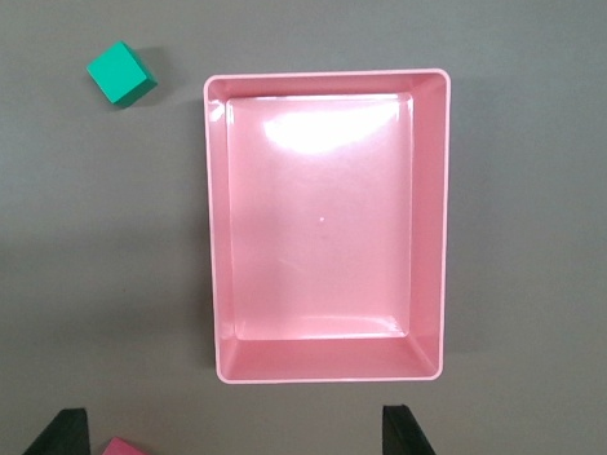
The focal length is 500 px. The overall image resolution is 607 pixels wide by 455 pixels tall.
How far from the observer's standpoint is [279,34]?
0.578m

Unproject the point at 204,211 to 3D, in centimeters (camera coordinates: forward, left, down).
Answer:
(60.7, 12.1, -2.0)

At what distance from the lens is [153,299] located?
2.040 ft

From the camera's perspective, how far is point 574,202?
2.032ft

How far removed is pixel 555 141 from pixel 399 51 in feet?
0.701

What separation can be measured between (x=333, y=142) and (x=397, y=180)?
0.289ft

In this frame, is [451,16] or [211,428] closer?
[451,16]

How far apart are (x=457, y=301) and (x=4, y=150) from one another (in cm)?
59.0

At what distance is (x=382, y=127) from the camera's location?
597mm

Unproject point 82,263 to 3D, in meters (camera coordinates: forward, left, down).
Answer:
(0.612, 0.279, 0.045)

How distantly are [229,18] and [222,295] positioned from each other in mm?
320

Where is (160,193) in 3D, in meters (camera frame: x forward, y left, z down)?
(0.602, 0.175, -0.042)

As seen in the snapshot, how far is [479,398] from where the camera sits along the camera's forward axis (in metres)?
0.656

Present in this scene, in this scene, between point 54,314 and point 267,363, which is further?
point 54,314

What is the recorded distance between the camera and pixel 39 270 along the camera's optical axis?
61.1cm

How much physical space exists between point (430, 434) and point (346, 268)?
0.252 m

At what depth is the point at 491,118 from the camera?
601mm

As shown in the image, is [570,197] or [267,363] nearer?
[267,363]

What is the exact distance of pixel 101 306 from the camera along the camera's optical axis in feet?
2.038

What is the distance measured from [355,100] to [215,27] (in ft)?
0.603

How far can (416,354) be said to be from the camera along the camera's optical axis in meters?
0.594
